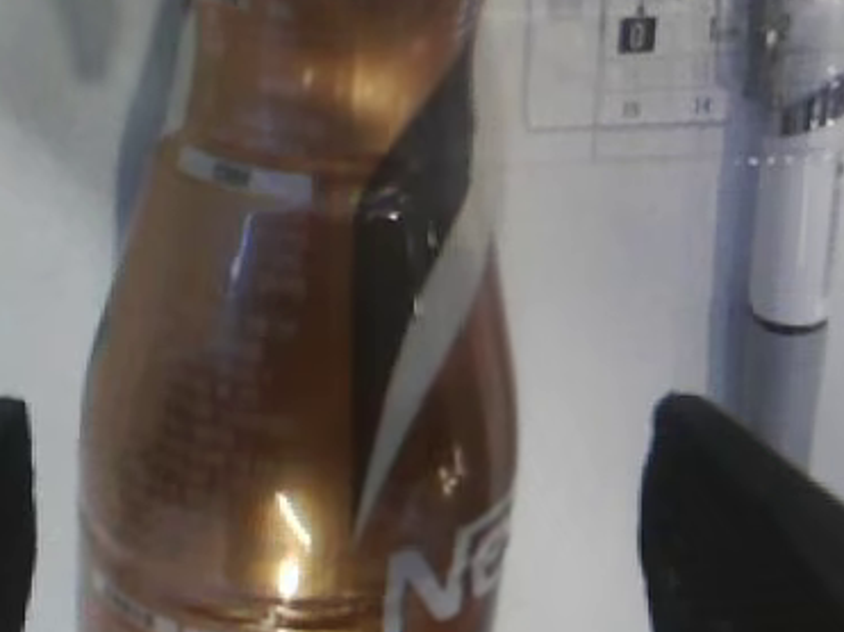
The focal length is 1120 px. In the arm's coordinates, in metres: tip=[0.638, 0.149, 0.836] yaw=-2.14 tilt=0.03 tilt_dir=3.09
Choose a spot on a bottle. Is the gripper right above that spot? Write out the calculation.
Bottle: pixel (299, 469)
Going straight down, the gripper lands at: (338, 457)
Offset right in the picture ≈ -0.004 m
Offset up in the picture ≈ -0.001 m
Picture right, in the arm's axes = (cos(yaw), sin(yaw)) = (cos(-2.14), sin(-2.14)) = (-0.539, -0.842)
Picture up, in the arm's axes = (-sin(yaw), cos(yaw)) = (0.842, -0.539)
Move = offset right · picture right + offset up · picture up = -0.004 · (-0.539, -0.842) + (-0.001) · (0.842, -0.539) = (0.001, 0.004) m
New position = tip + move = (0.638, 0.149) + (0.001, 0.004) = (0.639, 0.153) m
Distance to move = √(0.001² + 0.004²) = 0.004 m
Lined up (within 0.02 m)? 0.004 < 0.02, so yes
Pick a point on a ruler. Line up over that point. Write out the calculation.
Ruler: pixel (642, 32)
Going straight down, the gripper lands at: (338, 457)
Offset right in the picture ≈ 0.044 m
Offset up in the picture ≈ 0.034 m
Picture right, in the arm's axes = (cos(yaw), sin(yaw)) = (cos(-2.14), sin(-2.14)) = (-0.539, -0.842)
Picture up, in the arm's axes = (-sin(yaw), cos(yaw)) = (0.842, -0.539)
Move = offset right · picture right + offset up · picture up = 0.044 · (-0.539, -0.842) + 0.034 · (0.842, -0.539) = (0.005, -0.055) m
New position = tip + move = (0.638, 0.149) + (0.005, -0.055) = (0.643, 0.094) m
Distance to move = √(0.005² + (-0.055)²) = 0.055 m
Lined up to begin with (within 0.02 m)? 0.055 ≥ 0.02, so no
